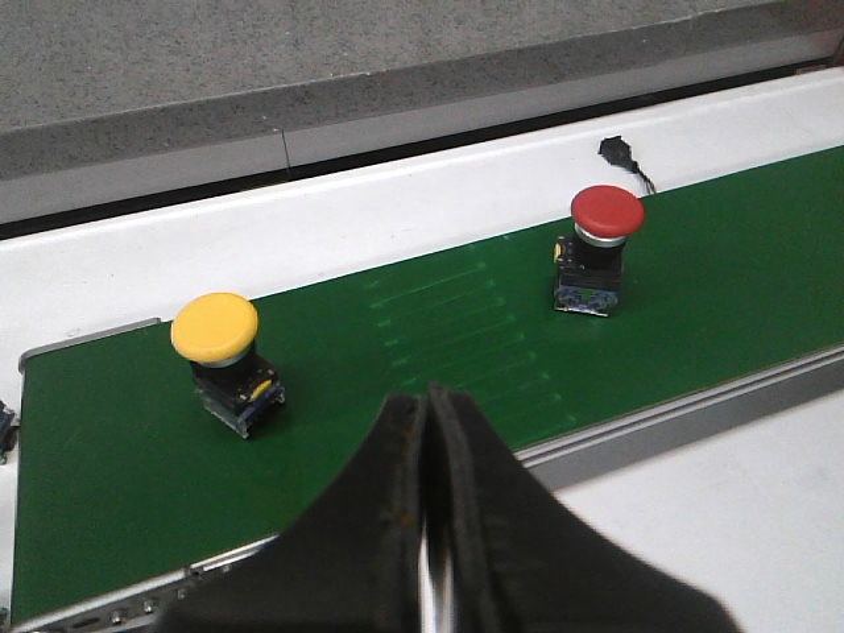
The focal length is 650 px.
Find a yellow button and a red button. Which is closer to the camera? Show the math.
Yellow button: at (215, 326), depth ≈ 29.7 cm
Red button: at (608, 211), depth ≈ 34.8 cm
Comparison: 29.7 < 34.8
Closer: yellow button
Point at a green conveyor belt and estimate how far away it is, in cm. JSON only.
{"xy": [139, 487], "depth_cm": 32.2}
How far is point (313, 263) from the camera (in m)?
0.511
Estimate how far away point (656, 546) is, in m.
0.370
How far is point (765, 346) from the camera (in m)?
0.373
